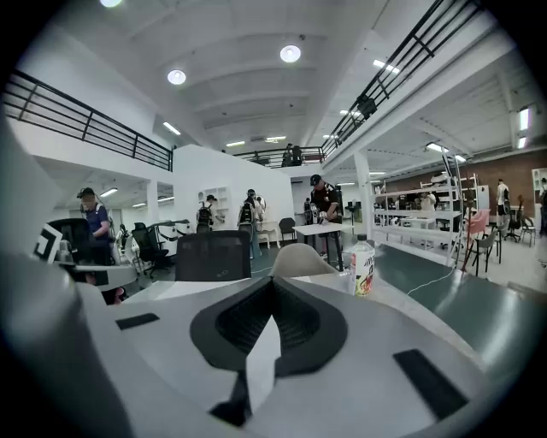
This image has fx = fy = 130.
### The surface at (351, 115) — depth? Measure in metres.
2.46 m

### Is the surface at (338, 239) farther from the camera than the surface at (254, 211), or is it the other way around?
the surface at (254, 211)

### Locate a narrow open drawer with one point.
narrow open drawer not found

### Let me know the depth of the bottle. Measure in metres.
0.31 m

